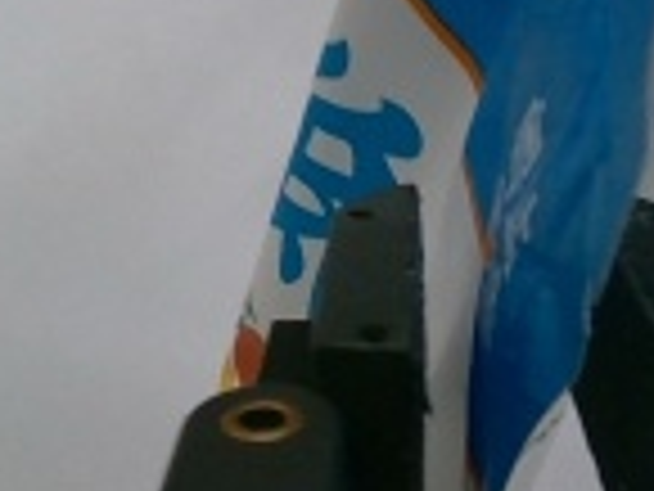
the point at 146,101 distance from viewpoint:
29.1 centimetres
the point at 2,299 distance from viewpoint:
24.6 centimetres
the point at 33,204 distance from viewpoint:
26.4 centimetres
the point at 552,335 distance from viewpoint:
8.3 centimetres
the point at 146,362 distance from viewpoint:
24.1 centimetres
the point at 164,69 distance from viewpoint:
30.0 centimetres
